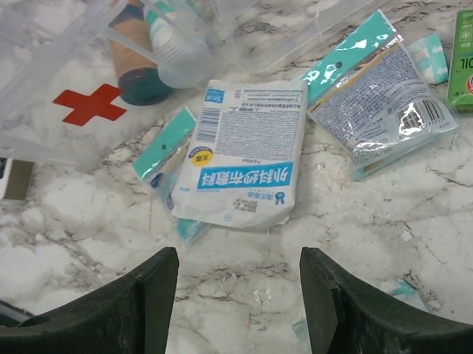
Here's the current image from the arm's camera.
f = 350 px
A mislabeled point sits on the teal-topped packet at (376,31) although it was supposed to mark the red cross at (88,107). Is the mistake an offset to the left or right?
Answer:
right
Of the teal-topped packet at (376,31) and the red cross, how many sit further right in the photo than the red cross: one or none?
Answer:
one
